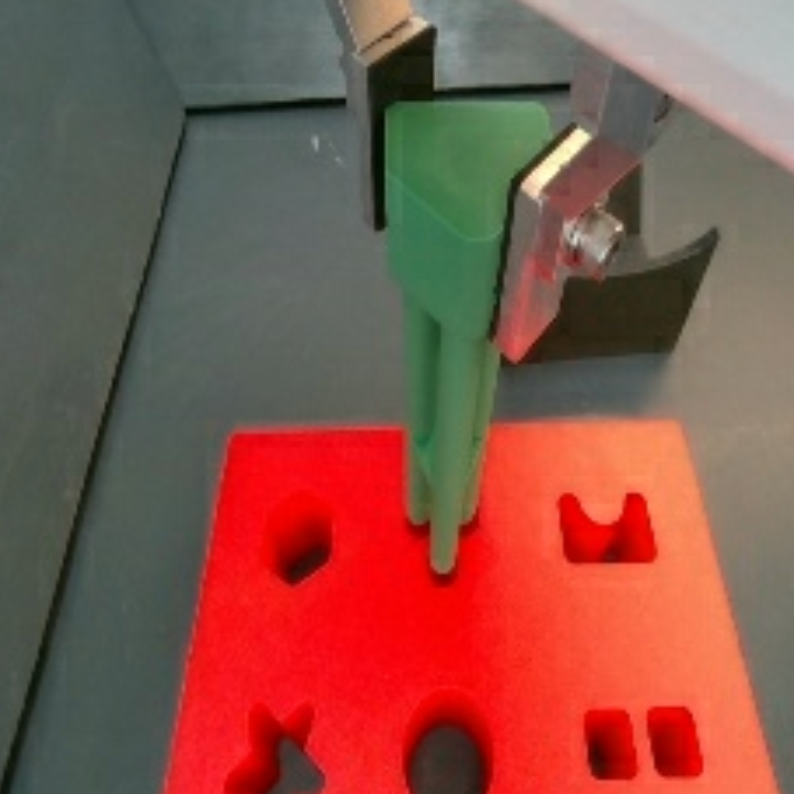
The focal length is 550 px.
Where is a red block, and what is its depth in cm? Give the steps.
Position in the image: (585, 634)
Edges: (197, 617), (729, 617)
Size in the image = 729 - 197 = 532 px
Actual size ~ 22.7 cm
Distance = focal length * actual size / size in the image = 550 * 22.7 / 532 = 23.5 cm
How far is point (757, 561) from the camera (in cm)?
29.3
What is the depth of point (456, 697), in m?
0.225
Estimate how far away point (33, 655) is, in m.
0.272
